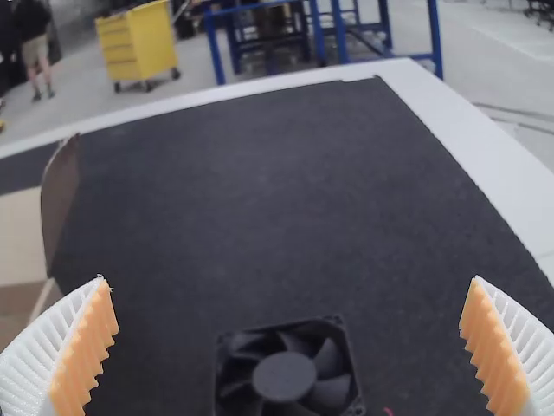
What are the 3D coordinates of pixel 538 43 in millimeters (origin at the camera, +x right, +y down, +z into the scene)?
(2927, -2005, 4342)

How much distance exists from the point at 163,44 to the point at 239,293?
4.93 m

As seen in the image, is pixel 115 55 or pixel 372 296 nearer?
pixel 372 296

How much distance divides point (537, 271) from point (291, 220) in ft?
0.88

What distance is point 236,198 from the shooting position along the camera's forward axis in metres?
0.58

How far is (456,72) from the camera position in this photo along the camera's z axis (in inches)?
149.43

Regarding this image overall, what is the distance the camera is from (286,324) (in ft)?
1.12

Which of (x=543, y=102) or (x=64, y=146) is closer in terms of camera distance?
(x=64, y=146)

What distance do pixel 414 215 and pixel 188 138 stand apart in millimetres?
461

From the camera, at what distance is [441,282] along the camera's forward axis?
0.39 meters

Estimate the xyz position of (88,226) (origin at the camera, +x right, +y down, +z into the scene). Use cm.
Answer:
(-25.8, 1.1, 58.5)

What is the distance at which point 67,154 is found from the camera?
1.144ft

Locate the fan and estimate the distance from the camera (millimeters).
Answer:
[281, 377], 299 millimeters

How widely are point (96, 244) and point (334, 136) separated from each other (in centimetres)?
37.9

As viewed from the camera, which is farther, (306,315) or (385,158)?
(385,158)

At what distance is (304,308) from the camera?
394 millimetres

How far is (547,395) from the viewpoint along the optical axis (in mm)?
83

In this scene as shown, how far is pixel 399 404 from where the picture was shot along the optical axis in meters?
0.29
